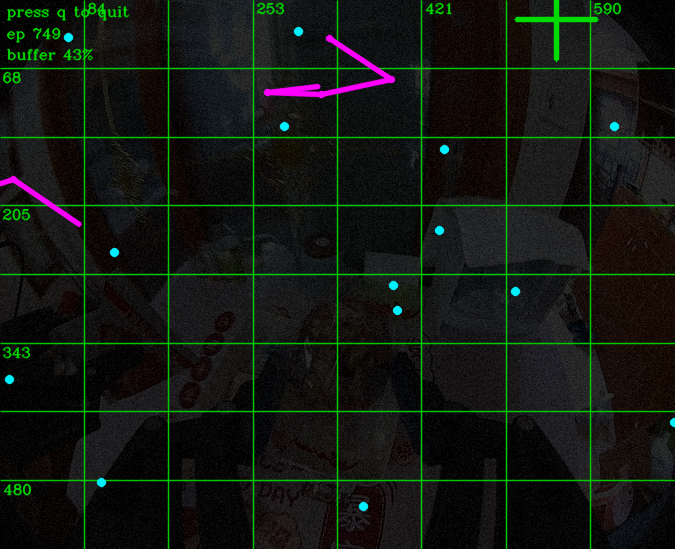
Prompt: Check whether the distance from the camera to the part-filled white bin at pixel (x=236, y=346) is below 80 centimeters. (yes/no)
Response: Yes.

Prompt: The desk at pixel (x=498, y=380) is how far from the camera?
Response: 44 centimeters.

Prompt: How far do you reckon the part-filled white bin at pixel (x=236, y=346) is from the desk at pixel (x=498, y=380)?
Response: 53 centimeters.

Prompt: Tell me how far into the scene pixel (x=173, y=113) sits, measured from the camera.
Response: 43 centimeters.

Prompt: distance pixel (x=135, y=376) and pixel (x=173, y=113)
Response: 64 centimeters.

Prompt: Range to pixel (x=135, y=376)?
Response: 14 centimeters.

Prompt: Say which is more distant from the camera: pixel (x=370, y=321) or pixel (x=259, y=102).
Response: Pixel (x=259, y=102).

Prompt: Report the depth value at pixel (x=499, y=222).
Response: 33 centimeters.

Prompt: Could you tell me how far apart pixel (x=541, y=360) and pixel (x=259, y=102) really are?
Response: 85 centimeters.

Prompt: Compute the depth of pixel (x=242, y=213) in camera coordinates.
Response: 62 centimeters.

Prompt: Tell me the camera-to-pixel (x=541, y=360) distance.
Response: 45 centimeters.

